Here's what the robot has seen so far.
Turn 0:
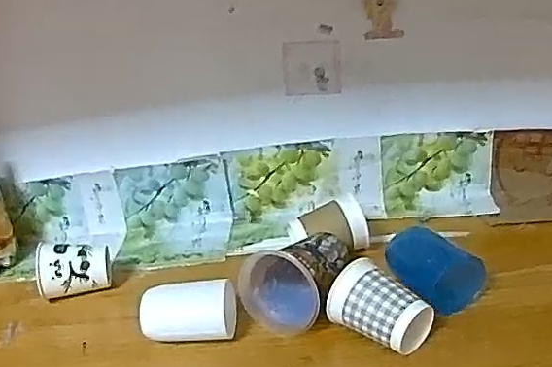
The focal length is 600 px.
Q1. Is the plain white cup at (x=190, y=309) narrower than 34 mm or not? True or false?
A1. False

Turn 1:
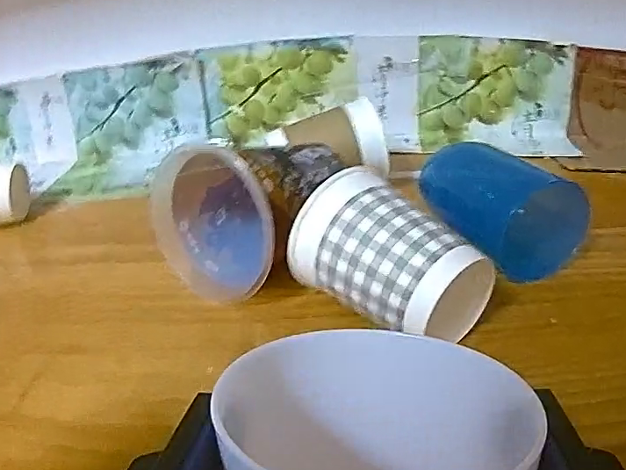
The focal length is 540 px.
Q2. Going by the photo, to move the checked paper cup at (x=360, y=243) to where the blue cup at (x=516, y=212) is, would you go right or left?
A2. Right

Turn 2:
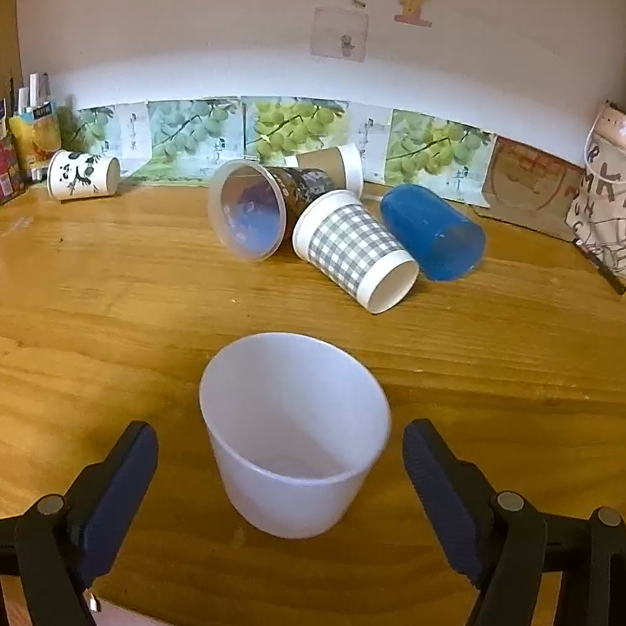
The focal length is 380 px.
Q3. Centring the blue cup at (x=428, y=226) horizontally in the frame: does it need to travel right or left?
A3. Left

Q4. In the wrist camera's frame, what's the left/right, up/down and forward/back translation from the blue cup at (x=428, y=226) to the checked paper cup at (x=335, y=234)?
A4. Left 86 mm, down 17 mm, back 27 mm

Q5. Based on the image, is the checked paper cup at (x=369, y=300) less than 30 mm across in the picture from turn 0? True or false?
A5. False

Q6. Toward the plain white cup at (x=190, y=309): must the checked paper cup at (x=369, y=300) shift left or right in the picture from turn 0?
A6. Left

